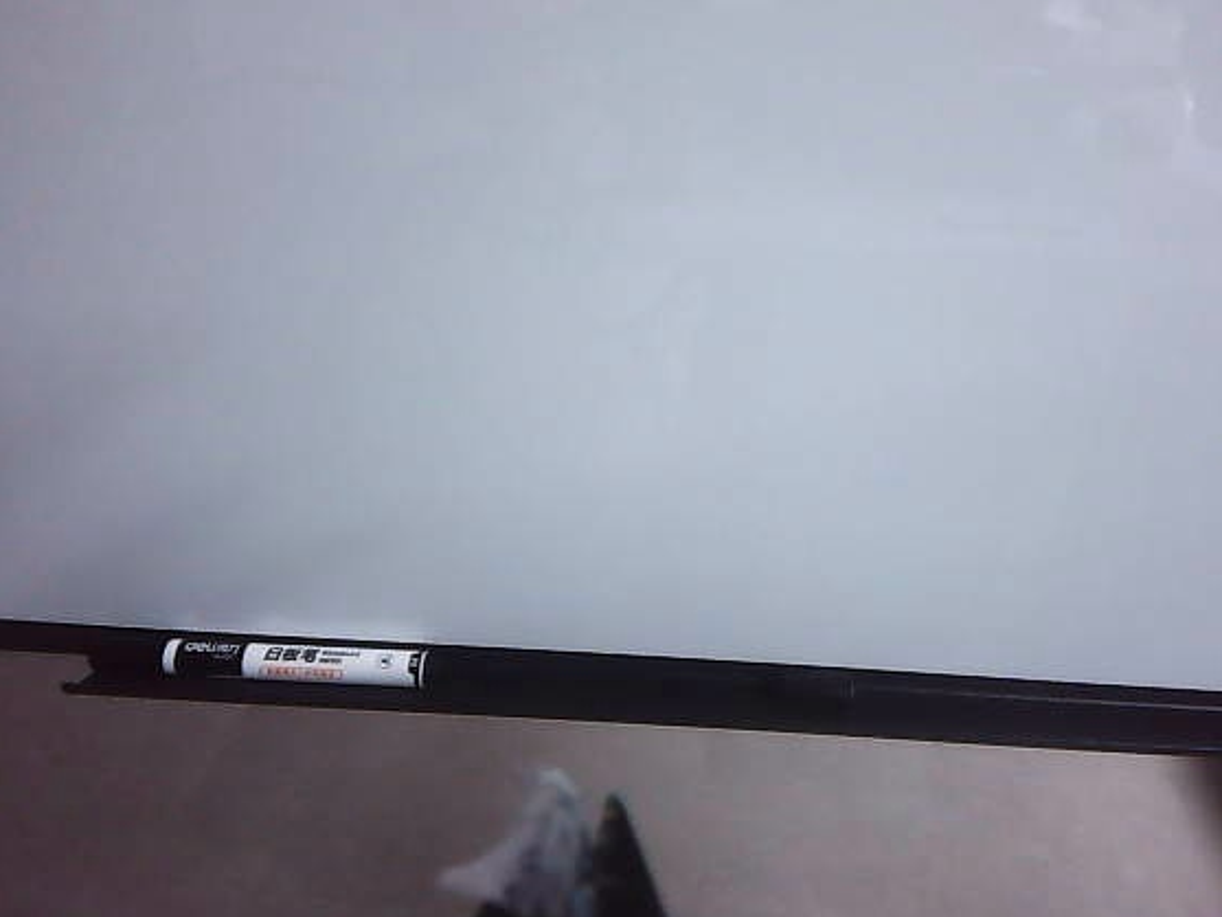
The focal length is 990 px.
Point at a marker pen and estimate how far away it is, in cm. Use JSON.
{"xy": [196, 659], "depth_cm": 46.8}
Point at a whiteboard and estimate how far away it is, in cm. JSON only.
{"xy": [797, 286], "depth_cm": 38.1}
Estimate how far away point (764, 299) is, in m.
0.384
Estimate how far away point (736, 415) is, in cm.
40.6
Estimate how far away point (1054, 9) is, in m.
0.336
